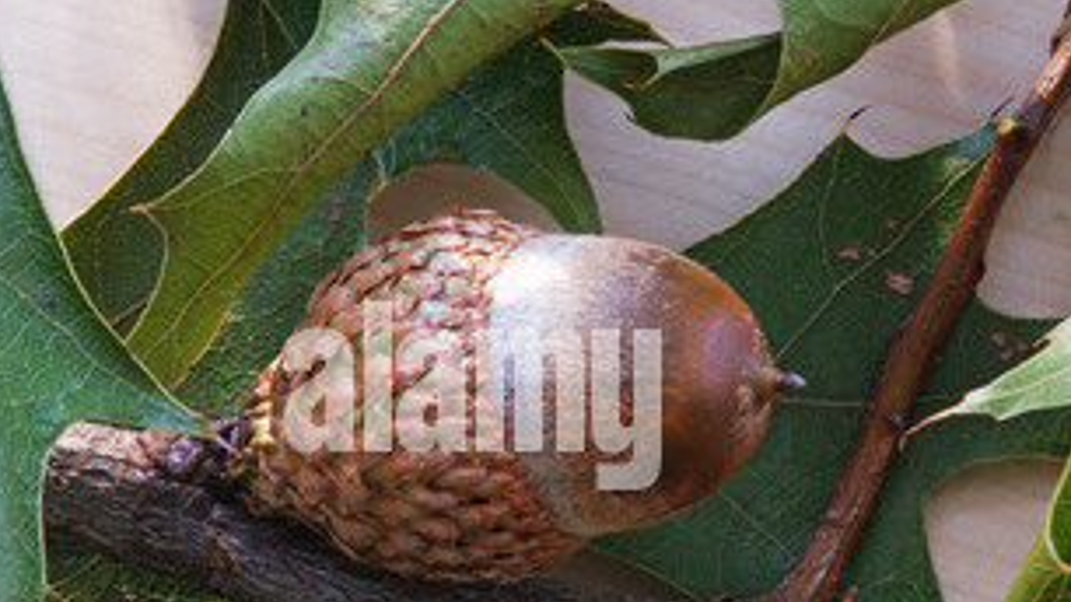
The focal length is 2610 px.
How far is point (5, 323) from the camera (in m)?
0.127
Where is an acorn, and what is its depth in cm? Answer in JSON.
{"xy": [502, 400], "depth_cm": 12.4}
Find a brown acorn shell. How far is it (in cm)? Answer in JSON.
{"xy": [397, 481], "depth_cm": 12.6}
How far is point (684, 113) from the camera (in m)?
0.134
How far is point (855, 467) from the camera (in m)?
0.139
